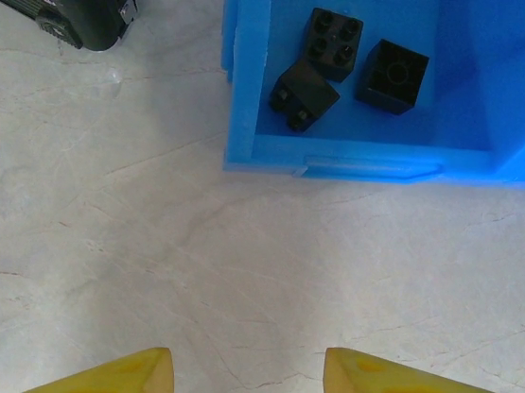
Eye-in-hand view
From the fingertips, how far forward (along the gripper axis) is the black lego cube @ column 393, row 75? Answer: 16.9 cm
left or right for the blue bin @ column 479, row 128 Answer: right
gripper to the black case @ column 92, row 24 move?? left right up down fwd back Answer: left by 7.6 cm, up by 8.3 cm, forward by 14.0 cm
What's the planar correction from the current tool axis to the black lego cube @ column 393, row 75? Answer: right by 8.8 cm, up by 5.8 cm
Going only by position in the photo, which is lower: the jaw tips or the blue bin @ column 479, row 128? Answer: the jaw tips
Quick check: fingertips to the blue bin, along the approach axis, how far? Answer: 13.5 cm
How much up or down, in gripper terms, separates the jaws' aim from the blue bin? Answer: up by 3.4 cm
